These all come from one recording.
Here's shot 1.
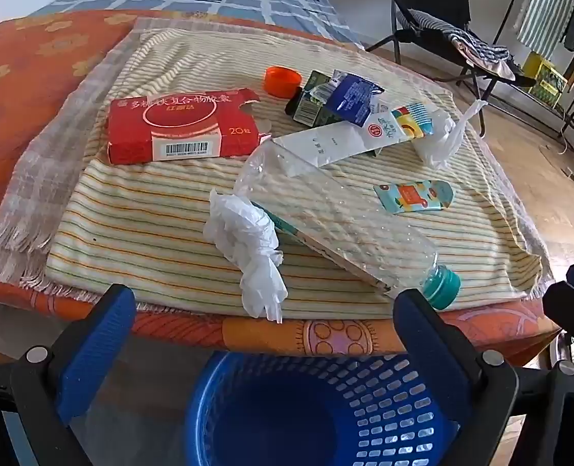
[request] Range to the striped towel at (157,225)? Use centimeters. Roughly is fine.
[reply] The striped towel at (157,225) sits about 22cm away.
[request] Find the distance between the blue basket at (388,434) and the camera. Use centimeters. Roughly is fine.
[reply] Somewhere near 32cm.
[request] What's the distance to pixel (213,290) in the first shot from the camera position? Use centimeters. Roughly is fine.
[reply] 21cm.
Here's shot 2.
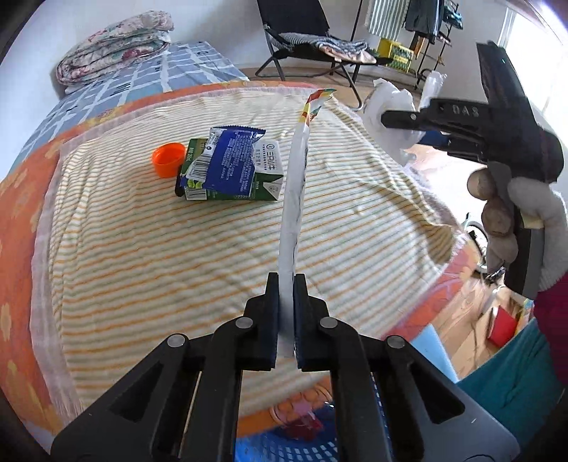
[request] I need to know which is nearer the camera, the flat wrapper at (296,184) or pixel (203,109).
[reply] Closer: the flat wrapper at (296,184)
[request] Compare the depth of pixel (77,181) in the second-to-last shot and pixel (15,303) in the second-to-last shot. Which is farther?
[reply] Pixel (77,181) in the second-to-last shot is the more distant one.
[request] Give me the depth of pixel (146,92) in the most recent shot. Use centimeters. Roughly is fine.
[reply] The camera is 48cm from pixel (146,92) in the most recent shot.
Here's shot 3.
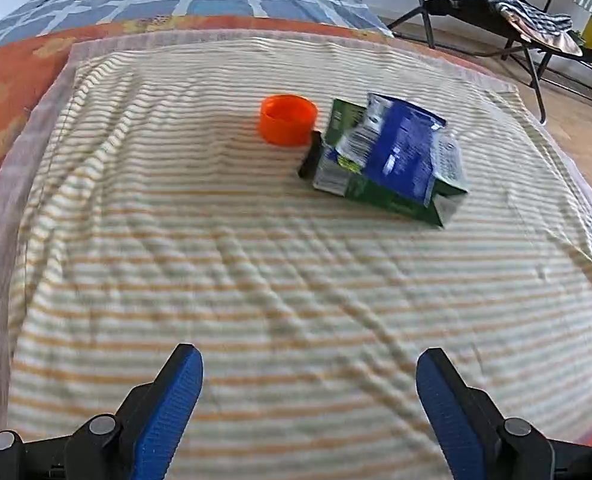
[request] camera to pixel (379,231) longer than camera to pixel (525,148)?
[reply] No
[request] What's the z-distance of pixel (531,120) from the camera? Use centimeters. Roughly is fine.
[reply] Roughly 44cm.
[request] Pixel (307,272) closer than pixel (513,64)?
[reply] Yes
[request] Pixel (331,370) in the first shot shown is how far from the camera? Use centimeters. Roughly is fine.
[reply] 40cm from the camera.
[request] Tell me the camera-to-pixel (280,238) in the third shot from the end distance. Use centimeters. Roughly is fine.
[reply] 25cm from the camera.
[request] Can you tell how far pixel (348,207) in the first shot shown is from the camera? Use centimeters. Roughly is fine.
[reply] Looks like 28cm.
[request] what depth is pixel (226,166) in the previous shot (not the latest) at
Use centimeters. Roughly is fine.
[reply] Its depth is about 20cm.
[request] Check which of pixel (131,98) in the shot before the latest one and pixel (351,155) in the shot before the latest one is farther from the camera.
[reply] The farther one is pixel (131,98) in the shot before the latest one.
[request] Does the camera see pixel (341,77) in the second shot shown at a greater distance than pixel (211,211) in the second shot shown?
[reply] Yes
